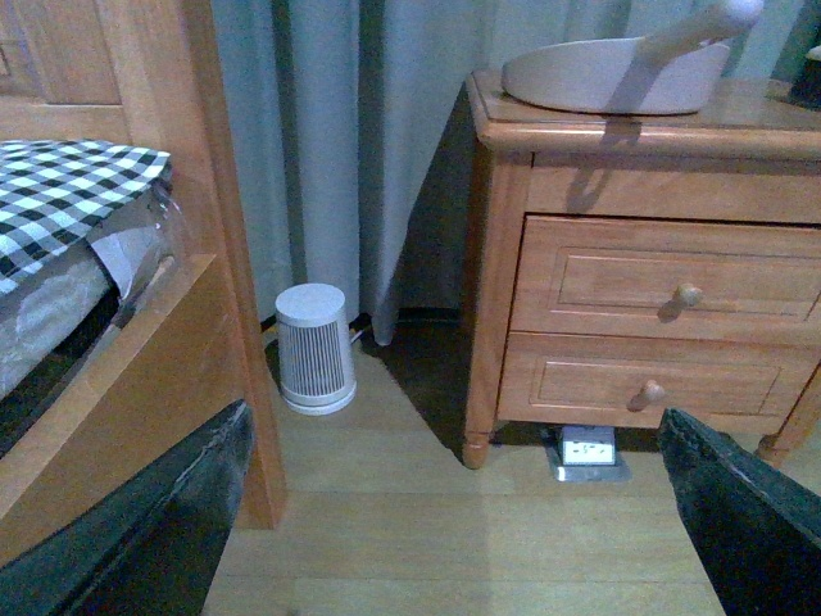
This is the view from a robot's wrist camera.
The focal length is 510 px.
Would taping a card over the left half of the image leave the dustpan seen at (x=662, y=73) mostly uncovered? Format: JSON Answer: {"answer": "yes"}
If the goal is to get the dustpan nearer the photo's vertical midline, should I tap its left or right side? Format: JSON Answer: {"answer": "right"}
